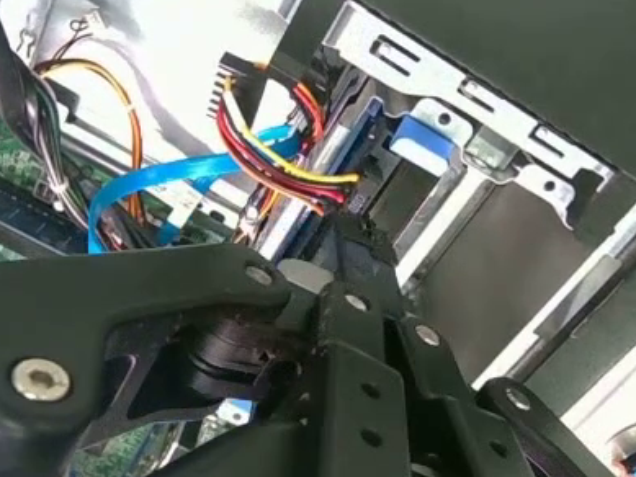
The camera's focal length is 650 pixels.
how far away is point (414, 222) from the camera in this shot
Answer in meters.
It's about 0.198 meters away.
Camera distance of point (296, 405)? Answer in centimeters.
About 9.1 centimeters.
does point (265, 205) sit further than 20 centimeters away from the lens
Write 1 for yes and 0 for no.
1
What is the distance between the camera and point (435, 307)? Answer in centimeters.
It's about 33.1 centimeters away.
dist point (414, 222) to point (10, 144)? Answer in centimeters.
Roughly 24.2 centimeters in a straight line.
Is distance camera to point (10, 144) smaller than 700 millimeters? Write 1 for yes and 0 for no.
1
